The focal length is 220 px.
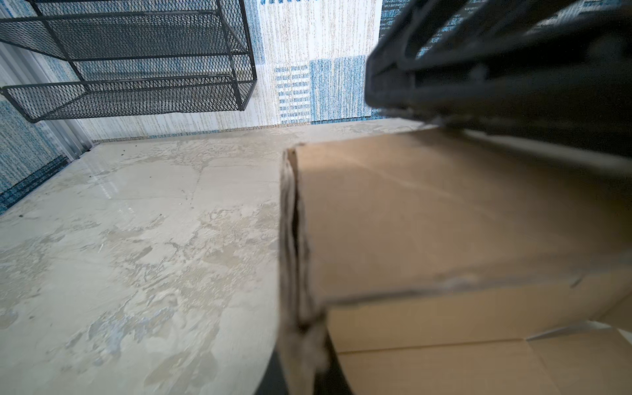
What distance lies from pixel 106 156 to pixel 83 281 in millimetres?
281

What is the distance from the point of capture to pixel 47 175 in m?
0.433

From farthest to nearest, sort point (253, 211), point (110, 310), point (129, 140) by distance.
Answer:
point (129, 140) > point (253, 211) > point (110, 310)

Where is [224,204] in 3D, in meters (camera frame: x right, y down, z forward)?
(-0.100, 0.017, 0.283)

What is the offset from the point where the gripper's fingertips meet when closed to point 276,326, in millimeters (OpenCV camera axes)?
(-20, 48, 79)

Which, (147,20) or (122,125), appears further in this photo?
(122,125)

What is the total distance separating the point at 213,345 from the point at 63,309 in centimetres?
14.7

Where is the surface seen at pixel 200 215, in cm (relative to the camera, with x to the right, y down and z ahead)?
(-12.6, 2.8, 27.3)

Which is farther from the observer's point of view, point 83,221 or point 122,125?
point 122,125

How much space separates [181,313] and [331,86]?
0.426m

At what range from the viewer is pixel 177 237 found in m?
0.248

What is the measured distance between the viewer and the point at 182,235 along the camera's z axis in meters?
0.250

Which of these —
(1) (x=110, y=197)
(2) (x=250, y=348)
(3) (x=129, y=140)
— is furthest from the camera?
(3) (x=129, y=140)

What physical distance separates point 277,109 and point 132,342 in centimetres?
41.0

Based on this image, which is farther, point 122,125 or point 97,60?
point 122,125

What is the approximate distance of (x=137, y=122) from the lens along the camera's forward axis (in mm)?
475

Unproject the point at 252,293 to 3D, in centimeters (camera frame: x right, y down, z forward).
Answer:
(-4.5, 8.4, 19.4)

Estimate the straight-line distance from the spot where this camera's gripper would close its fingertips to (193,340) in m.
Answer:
0.126

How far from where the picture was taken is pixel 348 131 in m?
0.413

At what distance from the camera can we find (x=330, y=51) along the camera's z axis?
416 millimetres

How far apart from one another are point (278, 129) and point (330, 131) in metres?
0.104

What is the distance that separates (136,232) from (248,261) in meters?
0.146

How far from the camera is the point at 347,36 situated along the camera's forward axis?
0.404m

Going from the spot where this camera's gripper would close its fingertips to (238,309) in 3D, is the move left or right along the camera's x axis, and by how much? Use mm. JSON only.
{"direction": "left", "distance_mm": 54}

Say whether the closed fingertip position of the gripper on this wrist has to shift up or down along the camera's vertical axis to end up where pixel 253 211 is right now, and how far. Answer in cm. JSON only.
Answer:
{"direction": "up", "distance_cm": 2.7}

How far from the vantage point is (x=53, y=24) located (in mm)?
353

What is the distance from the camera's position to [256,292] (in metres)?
0.194
